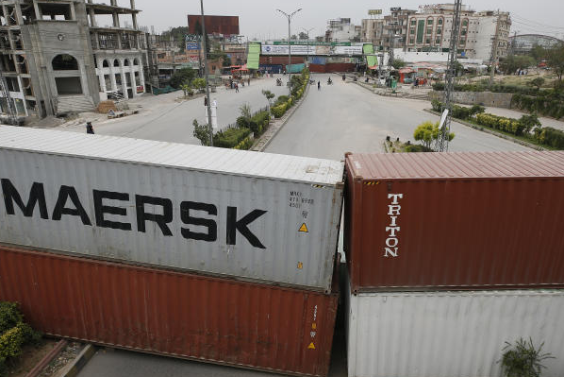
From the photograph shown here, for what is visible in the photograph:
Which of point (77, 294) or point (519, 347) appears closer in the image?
point (519, 347)

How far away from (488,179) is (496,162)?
1.44 metres

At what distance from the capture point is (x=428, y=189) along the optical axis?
22.3 feet

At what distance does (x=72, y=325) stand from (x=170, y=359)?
2.29m

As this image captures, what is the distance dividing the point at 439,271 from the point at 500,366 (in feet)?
8.18

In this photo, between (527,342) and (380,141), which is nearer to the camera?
(527,342)

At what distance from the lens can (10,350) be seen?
8.38 metres

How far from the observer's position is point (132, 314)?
8667 mm

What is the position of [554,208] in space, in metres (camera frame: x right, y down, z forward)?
(4.65, 0.35, 6.78)

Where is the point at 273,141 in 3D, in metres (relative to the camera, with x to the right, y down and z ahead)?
(-0.48, -3.20, 29.49)

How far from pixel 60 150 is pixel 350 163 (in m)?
5.72

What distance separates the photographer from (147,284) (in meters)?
8.35

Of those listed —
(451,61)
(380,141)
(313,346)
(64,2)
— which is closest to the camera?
(313,346)

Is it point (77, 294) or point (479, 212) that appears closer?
point (479, 212)

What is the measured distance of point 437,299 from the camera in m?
7.30

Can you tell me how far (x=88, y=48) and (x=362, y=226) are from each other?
162 ft

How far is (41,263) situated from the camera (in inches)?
346

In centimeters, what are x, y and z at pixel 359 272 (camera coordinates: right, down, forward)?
(142, 154, 728)

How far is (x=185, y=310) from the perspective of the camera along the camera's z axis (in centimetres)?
833

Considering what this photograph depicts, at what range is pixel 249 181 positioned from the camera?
24.5 ft

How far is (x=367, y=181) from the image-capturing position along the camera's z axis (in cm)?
687

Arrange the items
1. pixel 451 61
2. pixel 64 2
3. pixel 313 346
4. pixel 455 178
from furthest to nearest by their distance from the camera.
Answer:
1. pixel 64 2
2. pixel 451 61
3. pixel 313 346
4. pixel 455 178

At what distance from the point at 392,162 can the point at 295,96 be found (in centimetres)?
4424
